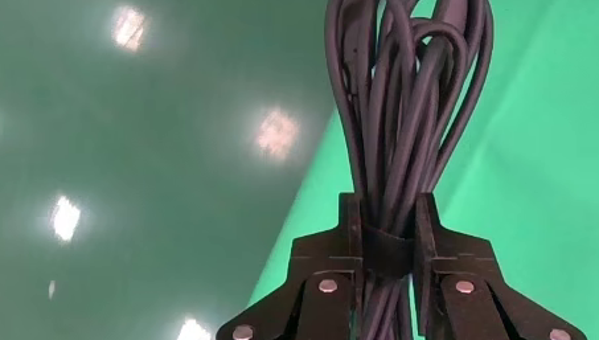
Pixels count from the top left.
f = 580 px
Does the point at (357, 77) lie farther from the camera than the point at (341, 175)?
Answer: no
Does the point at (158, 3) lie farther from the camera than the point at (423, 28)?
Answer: yes
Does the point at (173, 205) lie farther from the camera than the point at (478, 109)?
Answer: yes
